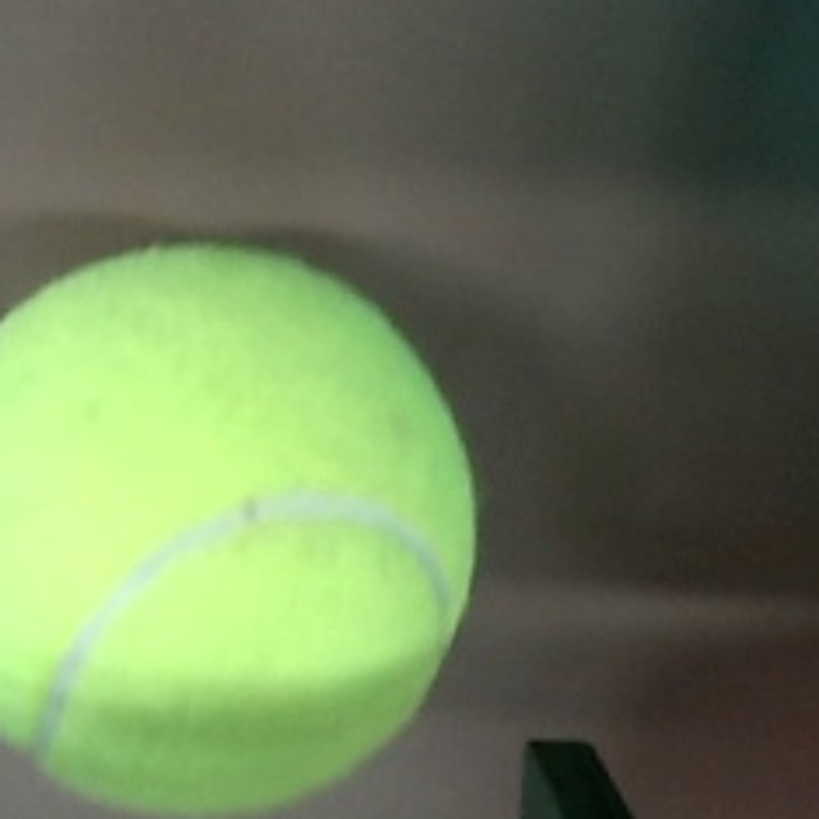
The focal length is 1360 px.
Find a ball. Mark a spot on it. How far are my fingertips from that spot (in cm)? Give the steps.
Where the fingertips would meet: pixel (136, 771), depth: about 16.4 cm
Ball: pixel (194, 523), depth: about 14.2 cm
Forward = object depth - fingertip depth = 14.2 - 16.4 = -2.2 cm
Right of the fingertips: about 0.8 cm
Down from the fingertips: about -3.4 cm
Total distance = sqrt(forward^2 + right^2 + down^2) = sqrt((-2.2)^2 + 0.8^2 + (-3.4)^2) = 4.1 cm
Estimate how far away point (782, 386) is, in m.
0.193
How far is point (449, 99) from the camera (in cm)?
17.6
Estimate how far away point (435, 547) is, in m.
0.154
